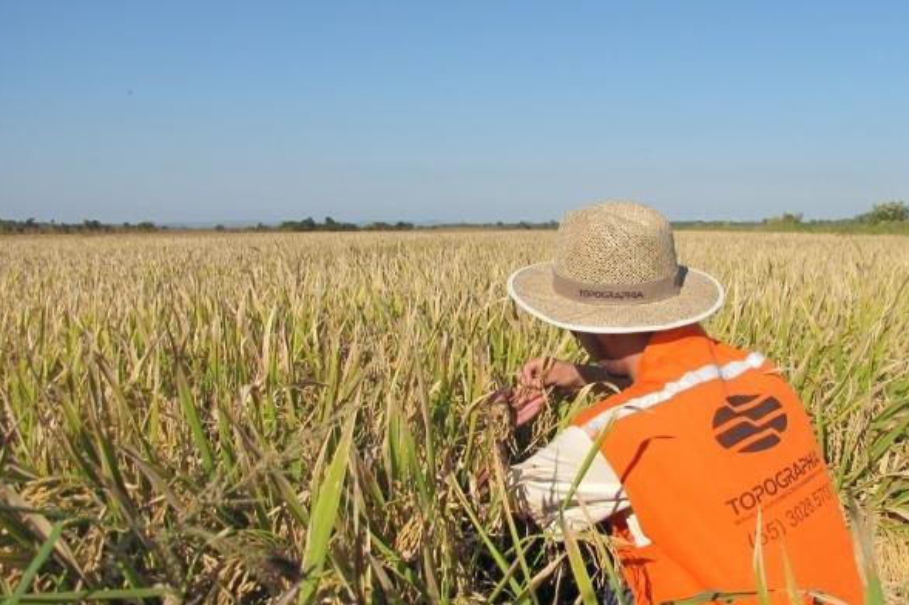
In actual size, not how it looks in the picture, is the hat brim or the hat band bigger? The hat brim
Give me the longest visible dimension of the straw hat. Approximately 0.35 m
Depth-wise, which is further back, the hat brim or the orange clothing? The hat brim
How much distance lies between the orange clothing at (715, 508) and the straw hat at (615, 275), point to point? Approximately 0.45 m
